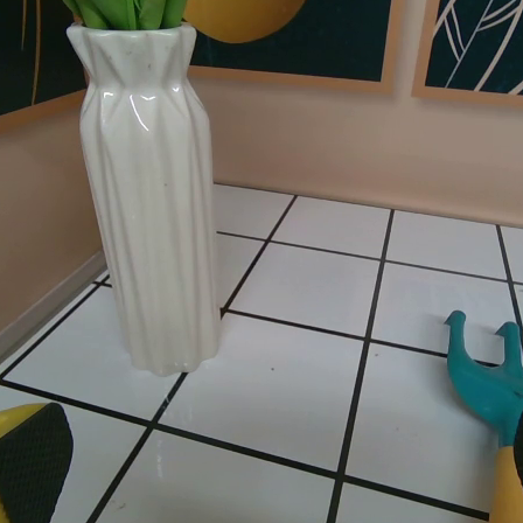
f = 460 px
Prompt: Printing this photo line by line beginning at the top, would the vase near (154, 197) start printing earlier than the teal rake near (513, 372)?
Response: yes

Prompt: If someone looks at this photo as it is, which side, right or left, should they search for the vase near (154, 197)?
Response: left

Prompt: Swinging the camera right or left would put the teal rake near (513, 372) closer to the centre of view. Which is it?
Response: right

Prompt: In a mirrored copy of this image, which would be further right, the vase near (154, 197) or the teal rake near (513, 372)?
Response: the vase

